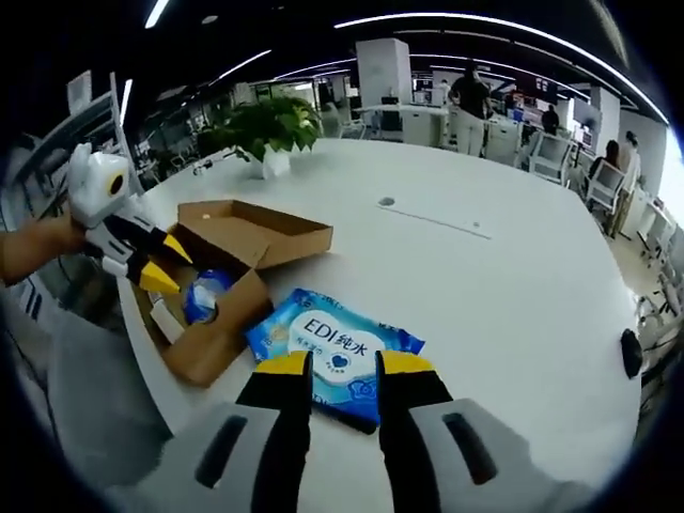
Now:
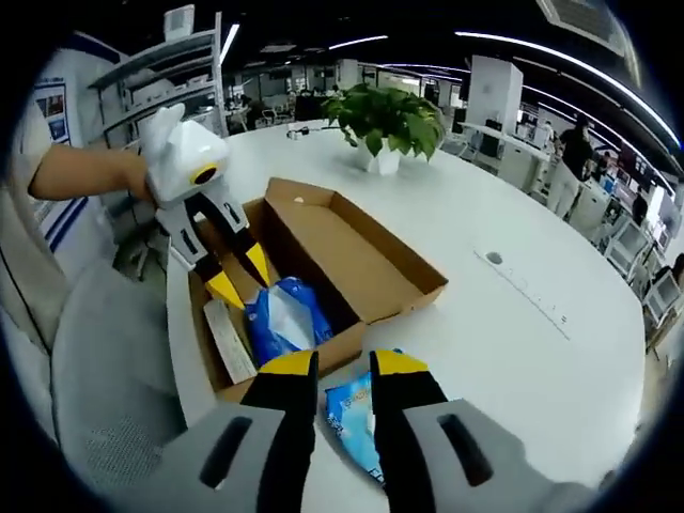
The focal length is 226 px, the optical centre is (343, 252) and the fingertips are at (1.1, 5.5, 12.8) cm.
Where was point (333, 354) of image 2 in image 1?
[239, 302]
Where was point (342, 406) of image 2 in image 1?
[264, 345]
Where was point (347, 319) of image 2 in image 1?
[243, 272]
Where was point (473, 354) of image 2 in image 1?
[381, 277]
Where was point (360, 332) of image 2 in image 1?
[261, 282]
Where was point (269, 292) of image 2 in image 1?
[194, 285]
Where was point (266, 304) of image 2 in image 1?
[193, 293]
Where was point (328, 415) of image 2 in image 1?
[255, 355]
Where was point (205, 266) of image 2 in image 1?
[135, 263]
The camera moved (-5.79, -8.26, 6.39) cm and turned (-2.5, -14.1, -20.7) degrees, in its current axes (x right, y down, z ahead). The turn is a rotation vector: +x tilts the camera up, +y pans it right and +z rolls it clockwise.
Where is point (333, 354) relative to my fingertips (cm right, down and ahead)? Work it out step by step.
Match in image 1: (239, 302)
Lens distortion: small
Corrected for the turn = (239, 302) rotated by (2.5, 14.1, 20.7) degrees = (292, 261)
Disparity in y = 261 - 354 = -93 px
Pixels from centre = 261 - 252 = 9 px
Depth = (focal length * move down - pixels from centre * move ahead) / disparity = (226 * (-8.26) - 9 * 6.39) / (-93) = (-1866.76 - 57.51) / (-93) = -1924.27 / (-93) = 20.7 cm
Right of the camera ≈ -0.9 cm
Down from the camera ≈ 10.1 cm
Offset = (right, down, depth) - fingertips = (-0.9, 10.1, 20.7) - (1.1, 5.5, 12.8) = (-2.0, 4.6, 7.9) cm
Would closing now pinch that exact spot? no
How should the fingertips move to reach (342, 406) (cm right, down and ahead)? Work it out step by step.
Match in image 1: (264, 345)
Lens distortion: too large to triangulate
Estimated depth ≈ 18.2 cm
Right of the camera ≈ 0.0 cm
Down from the camera ≈ 15.0 cm
Offset = (right, down, depth) - fingertips = (0.0, 15.0, 18.2) - (1.1, 5.5, 12.8) = (-1.1, 9.5, 5.4) cm
Would closing now pinch that exact spot? no
